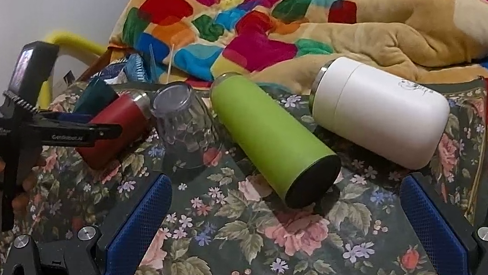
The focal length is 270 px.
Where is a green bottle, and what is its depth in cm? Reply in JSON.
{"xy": [295, 162], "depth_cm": 22.4}
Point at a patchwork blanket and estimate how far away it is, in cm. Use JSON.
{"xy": [204, 19], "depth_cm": 79.1}
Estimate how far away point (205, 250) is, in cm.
22.7
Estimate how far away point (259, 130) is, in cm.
26.2
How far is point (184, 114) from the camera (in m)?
0.268
